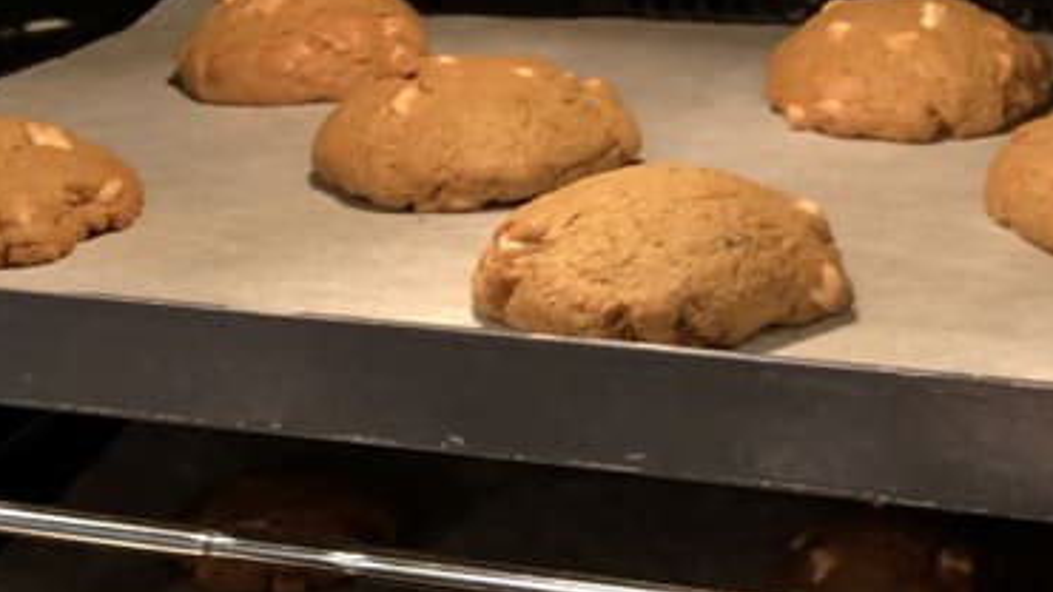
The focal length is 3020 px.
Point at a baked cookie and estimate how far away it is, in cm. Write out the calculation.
Pixel: (661, 260)
Endpoints: (479, 263), (838, 257)
Span in pixels = sqrt((838 - 479)**2 + (263 - 257)**2) = 359 px
Actual span ~ 8.5 cm
Distance = focal length * actual span / span in pixels = 3020 * 8.5 / 359 = 71.5 cm
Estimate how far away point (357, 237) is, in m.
0.78
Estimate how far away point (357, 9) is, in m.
0.90
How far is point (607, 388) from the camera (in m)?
0.68
